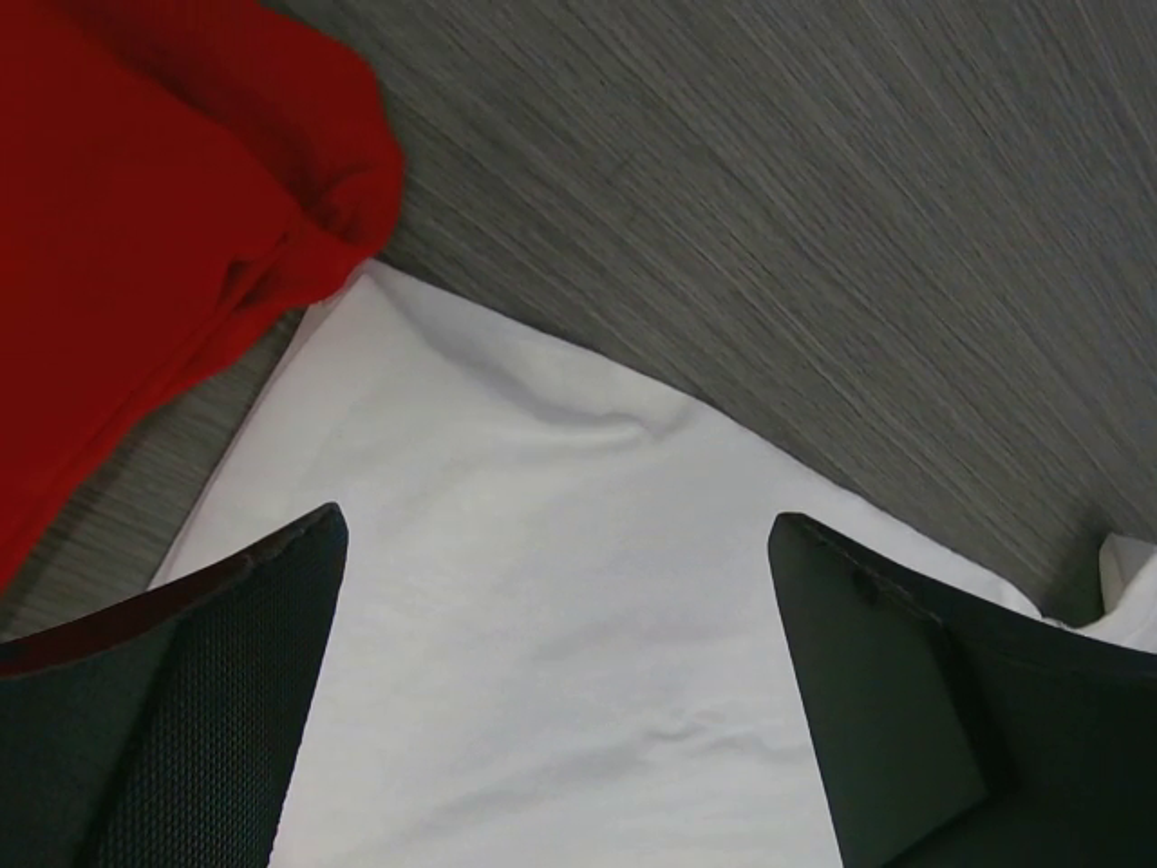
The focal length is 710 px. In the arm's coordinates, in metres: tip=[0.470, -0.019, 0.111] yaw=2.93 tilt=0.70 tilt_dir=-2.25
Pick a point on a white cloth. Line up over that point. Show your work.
White cloth: pixel (555, 686)
Going straight down, the gripper lands at: (463, 421)
Offset right in the picture: about 0.033 m
Offset up in the picture: about -0.111 m
Picture right, in the arm's axes = (cos(yaw), sin(yaw)) = (cos(2.93), sin(2.93)) = (-0.978, 0.210)
Picture up, in the arm's axes = (-sin(yaw), cos(yaw)) = (-0.210, -0.978)
Move = offset right * picture right + offset up * picture up = 0.033 * (-0.978, 0.210) + (-0.111) * (-0.210, -0.978) = (-0.009, 0.115) m
New position = tip + move = (0.470, -0.019) + (-0.009, 0.115) = (0.461, 0.096) m
Length of the move = sqrt((-0.009)^2 + 0.115^2) = 0.115 m
Already lined up (within 0.02 m)? 0.115 >= 0.02, so no
